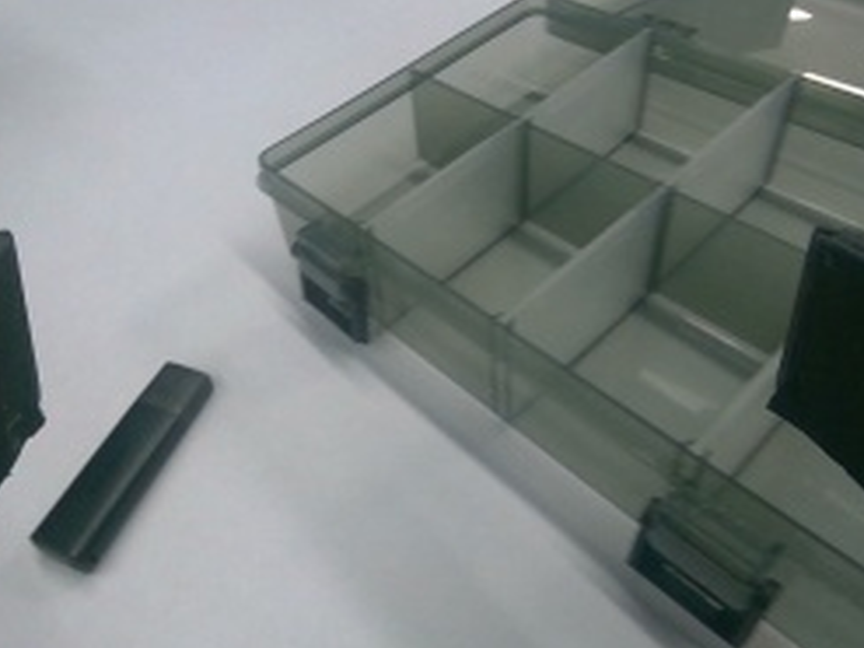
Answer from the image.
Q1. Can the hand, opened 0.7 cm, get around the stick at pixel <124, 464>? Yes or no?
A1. no

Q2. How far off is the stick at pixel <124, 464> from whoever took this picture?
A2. 19.9 cm

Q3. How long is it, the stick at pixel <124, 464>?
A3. 5.9 cm

